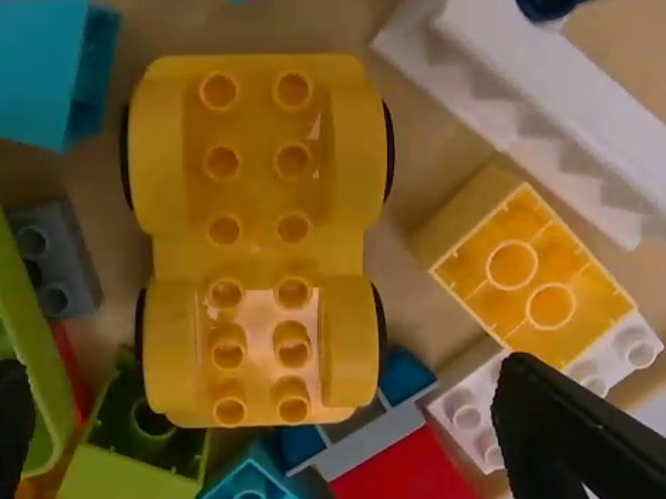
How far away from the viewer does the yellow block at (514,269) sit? around 14.2 cm
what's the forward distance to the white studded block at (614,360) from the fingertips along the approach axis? around 5.1 cm
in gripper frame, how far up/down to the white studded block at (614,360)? 4.3 cm down
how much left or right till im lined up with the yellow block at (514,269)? 6.4 cm right
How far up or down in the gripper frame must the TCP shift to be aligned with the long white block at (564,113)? 3.6 cm up
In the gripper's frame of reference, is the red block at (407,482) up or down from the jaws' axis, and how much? 6.6 cm down
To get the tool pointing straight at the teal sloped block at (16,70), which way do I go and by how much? 5.2 cm left; 4.4 cm up
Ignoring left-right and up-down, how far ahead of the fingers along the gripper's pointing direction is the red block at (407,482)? around 3.0 cm
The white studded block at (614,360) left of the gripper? no
